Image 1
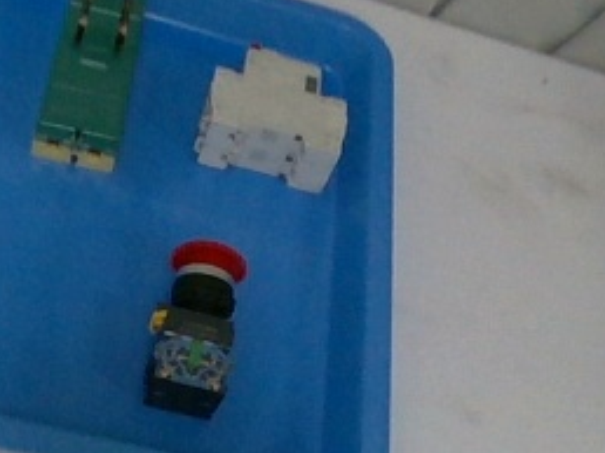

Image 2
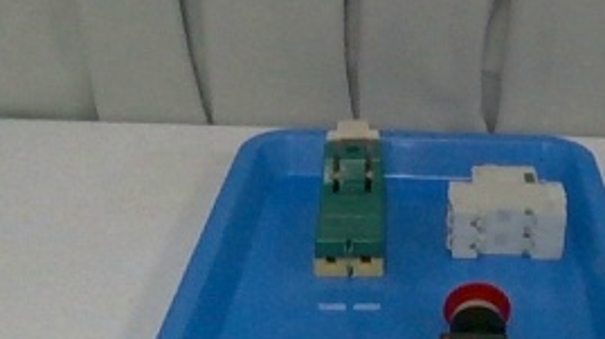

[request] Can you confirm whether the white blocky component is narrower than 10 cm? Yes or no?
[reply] Yes
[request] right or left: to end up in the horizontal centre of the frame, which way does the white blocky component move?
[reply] Left
